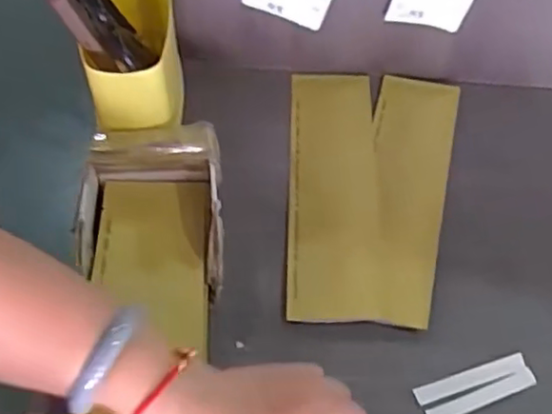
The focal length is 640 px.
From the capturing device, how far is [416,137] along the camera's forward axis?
60.2 cm

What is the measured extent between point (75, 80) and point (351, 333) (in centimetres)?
117.4

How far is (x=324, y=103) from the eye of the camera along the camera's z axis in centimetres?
63.6

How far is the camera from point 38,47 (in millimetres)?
1481

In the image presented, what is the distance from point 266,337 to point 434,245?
16.2cm

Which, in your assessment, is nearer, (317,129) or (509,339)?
(509,339)

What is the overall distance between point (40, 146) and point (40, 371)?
4.524 feet

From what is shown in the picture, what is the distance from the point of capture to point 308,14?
0.60 metres

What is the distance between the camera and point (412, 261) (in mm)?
530

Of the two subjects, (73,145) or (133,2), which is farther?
(73,145)

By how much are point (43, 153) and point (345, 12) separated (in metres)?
1.24

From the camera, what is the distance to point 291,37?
624 millimetres

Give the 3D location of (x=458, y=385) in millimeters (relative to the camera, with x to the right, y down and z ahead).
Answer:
(138, 135, 472)

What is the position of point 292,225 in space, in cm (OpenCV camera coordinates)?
(1.5, 1.6, 55.2)

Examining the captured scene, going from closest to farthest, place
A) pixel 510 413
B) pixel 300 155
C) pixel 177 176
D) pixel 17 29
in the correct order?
pixel 510 413
pixel 177 176
pixel 300 155
pixel 17 29

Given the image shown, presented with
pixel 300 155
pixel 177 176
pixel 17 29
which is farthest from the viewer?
pixel 17 29

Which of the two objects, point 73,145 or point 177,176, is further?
point 73,145

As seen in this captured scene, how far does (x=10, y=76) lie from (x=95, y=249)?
1.23 meters

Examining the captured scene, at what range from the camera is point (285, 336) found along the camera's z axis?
0.50 meters

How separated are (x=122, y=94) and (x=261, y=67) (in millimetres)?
194

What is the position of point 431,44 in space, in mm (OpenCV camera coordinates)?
(155, -162, 624)

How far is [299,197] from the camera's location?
0.57 metres

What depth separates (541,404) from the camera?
465mm
